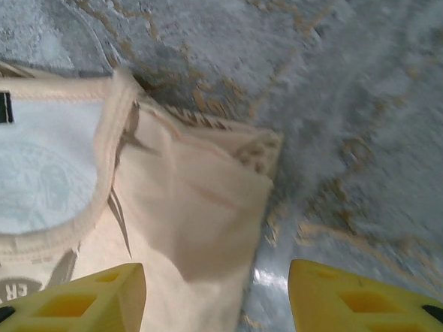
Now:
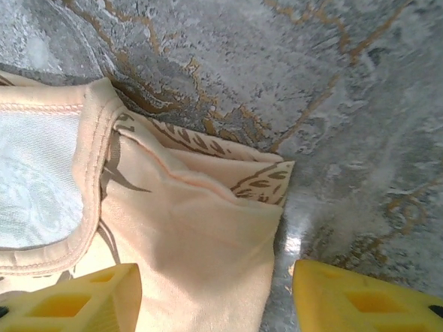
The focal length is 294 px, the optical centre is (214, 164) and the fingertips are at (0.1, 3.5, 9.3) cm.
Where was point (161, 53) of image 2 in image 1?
[159, 40]
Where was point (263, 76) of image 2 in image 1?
[239, 52]
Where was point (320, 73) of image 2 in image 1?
[282, 47]
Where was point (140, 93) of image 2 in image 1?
[139, 74]
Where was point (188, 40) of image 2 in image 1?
[180, 28]
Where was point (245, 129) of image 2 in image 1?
[227, 96]
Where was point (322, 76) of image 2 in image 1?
[284, 49]
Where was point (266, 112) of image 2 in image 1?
[243, 80]
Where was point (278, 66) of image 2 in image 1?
[250, 43]
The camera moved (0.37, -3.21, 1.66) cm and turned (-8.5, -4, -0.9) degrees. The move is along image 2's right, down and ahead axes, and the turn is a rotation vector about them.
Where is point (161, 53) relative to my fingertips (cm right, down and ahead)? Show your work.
Match in image 1: (159, 40)
Lens distortion: small
With the camera's turn undone = (159, 40) rotated by (8.5, 4, 0.9) degrees = (179, -14)
Shift in y = -14 - 53 = -67 px
Pixels from centre = -14 - 164 = -178 px
Depth = (focal length * move down - pixels from centre * move ahead) / shift = (294 * (-3.21) - (-178) * 1.66) / (-67) = (-943.74 - (-295.48)) / (-67) = -648.26 / (-67) = 9.7 cm
Right of the camera = (x - centre x) * depth / focal length = (161 - 214) * 9.7 / 294 = -1.7 cm
Down from the camera = (y - centre y) * depth / focal length = (53 - 164) * 9.7 / 294 = -3.7 cm
From the fingertips = (right, down, depth) - fingertips = (-1.7, -3.7, 9.7) - (0.1, 3.5, 9.3) = (-1.8, -7.2, 0.4) cm
Between the fingers? no
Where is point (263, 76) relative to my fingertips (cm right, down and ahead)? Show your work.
Match in image 1: (239, 52)
Lens distortion: small
With the camera's turn undone = (239, 52) rotated by (8.5, 4, 0.9) degrees = (265, -2)
Shift in y = -2 - 76 = -78 px
Pixels from centre = -2 - 164 = -166 px
Depth = (focal length * move down - pixels from centre * move ahead) / shift = (294 * (-3.21) - (-166) * 1.66) / (-78) = (-943.74 - (-275.56)) / (-78) = -668.18 / (-78) = 8.6 cm
Right of the camera = (x - centre x) * depth / focal length = (263 - 214) * 8.6 / 294 = 1.4 cm
Down from the camera = (y - centre y) * depth / focal length = (76 - 164) * 8.6 / 294 = -2.6 cm
From the fingertips = (right, down, depth) - fingertips = (1.4, -2.6, 8.6) - (0.1, 3.5, 9.3) = (1.3, -6.1, -0.7) cm
Between the fingers? no
